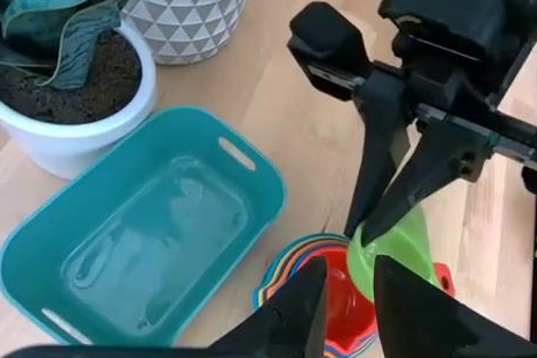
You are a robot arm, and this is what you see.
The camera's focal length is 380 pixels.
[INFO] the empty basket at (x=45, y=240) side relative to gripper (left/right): left
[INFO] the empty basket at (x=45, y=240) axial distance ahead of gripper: 10.5 centimeters
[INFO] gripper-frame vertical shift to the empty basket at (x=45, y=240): 4.1 centimeters down
